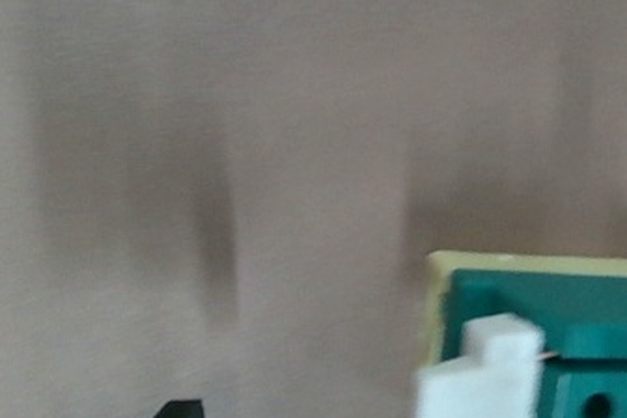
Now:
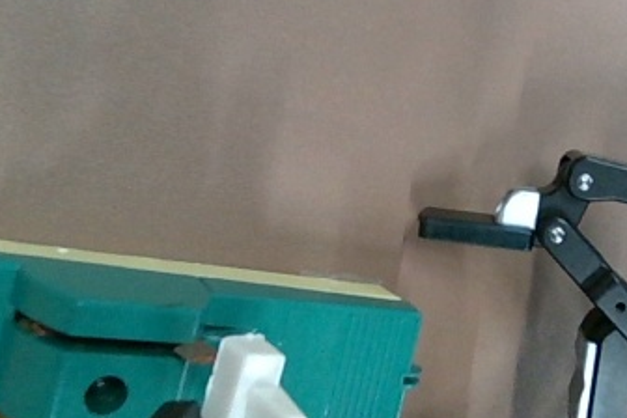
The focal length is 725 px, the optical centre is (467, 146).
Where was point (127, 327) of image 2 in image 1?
[612, 347]
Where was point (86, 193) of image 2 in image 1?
[517, 201]
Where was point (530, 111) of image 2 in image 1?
out of view
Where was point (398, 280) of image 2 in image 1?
out of view
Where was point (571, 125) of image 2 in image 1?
out of view
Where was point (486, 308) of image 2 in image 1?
out of view
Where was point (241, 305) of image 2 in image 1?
out of view
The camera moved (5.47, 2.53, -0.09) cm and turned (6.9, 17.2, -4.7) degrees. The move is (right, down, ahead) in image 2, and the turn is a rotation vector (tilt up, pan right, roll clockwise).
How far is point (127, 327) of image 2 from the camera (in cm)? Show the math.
In image 1: (612, 347)
Lens distortion: small
Without the rotation = (612, 347) rotated by (-6.9, -17.2, 4.7) degrees = (372, 445)
Shift in x = 372 − 127 = 245 px
Pixels from centre = 372 − 467 = -95 px
Depth = (focal length × move right − pixels from centre × move ahead) ÷ shift = (725 × 5.47 − (-95) × (-0.09)) ÷ 245 = (3965.75 − 8.55) ÷ 245 = 3957.2 ÷ 245 = 16.2 cm
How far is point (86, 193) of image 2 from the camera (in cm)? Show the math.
In image 1: (517, 201)
Lens distortion: small
Without the rotation = (517, 201) rotated by (-6.9, -17.2, 4.7) degrees = (286, 288)
Shift in x = 286 − 86 = 200 px
Pixels from centre = 286 − 467 = -181 px
Depth = (focal length × move right − pixels from centre × move ahead) ÷ shift = (725 × 5.47 − (-181) × (-0.09)) ÷ 200 = (3965.75 − 16.29) ÷ 200 = 3949.46 ÷ 200 = 19.7 cm
